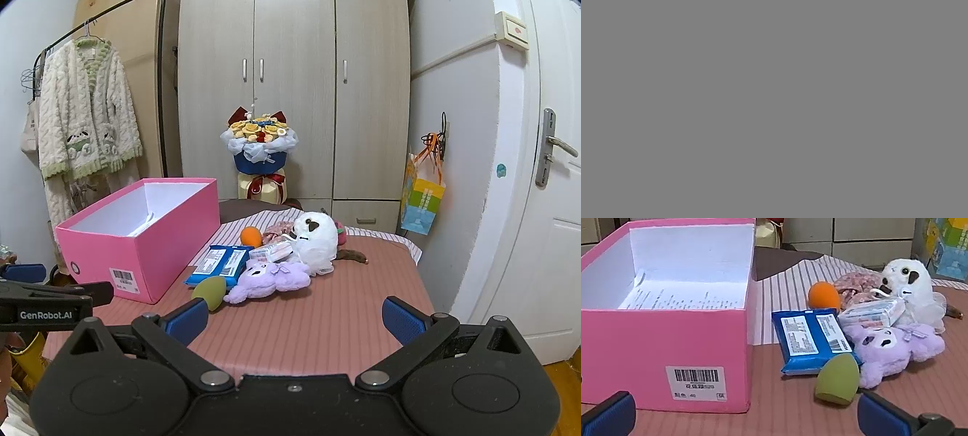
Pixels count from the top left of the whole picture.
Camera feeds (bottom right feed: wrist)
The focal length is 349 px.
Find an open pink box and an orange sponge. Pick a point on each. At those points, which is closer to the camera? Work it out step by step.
Open pink box: at (656, 348), depth ≈ 27.3 cm
Orange sponge: at (824, 296), depth ≈ 44.8 cm
Depths: 27.3 < 44.8
Closer to the camera: open pink box
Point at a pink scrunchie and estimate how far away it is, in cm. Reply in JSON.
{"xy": [858, 281], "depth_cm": 47.3}
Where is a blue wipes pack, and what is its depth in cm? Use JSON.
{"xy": [811, 341], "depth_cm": 37.0}
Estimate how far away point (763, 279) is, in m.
0.564
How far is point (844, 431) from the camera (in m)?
0.283
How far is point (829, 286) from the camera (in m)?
0.456
